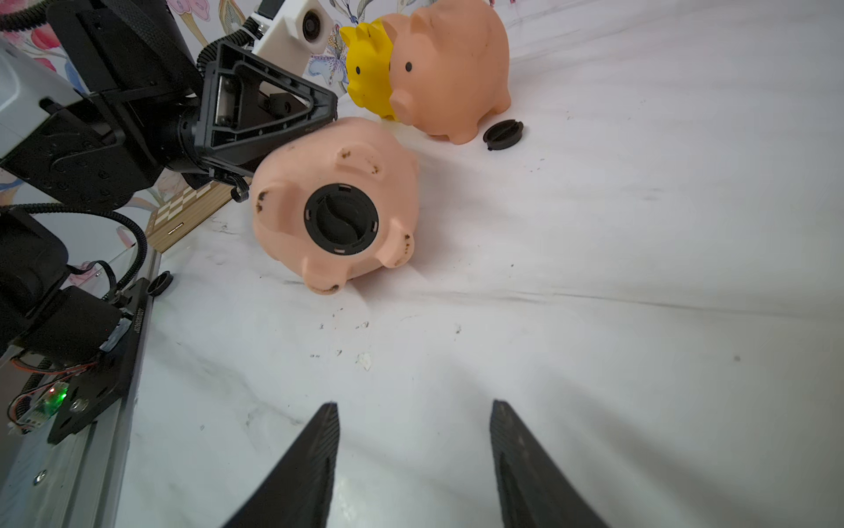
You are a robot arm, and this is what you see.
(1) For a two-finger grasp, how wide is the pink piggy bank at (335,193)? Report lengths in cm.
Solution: Around 10.2 centimetres across.
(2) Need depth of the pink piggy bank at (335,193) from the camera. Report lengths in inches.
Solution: 6.6 inches, roughly.
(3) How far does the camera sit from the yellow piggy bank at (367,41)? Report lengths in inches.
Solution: 13.0 inches or so.
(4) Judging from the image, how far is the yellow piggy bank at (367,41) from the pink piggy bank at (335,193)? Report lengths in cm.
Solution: It's about 25.0 centimetres.
